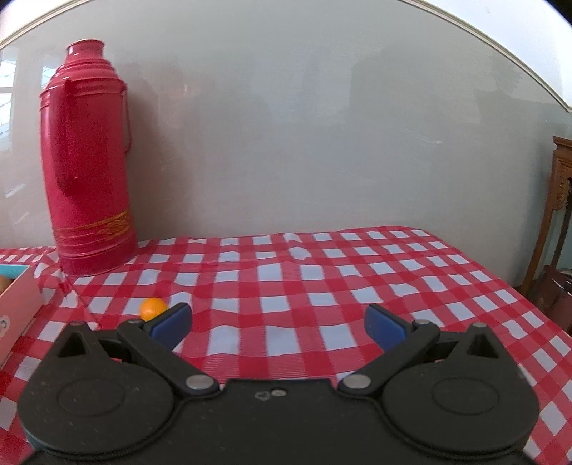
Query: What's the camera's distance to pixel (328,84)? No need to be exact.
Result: Roughly 17 inches from the viewpoint.
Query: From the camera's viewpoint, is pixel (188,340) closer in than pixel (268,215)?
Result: Yes.
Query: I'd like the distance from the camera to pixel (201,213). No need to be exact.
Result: I'd estimate 19 inches.
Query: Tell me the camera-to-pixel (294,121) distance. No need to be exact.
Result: 18 inches or so.
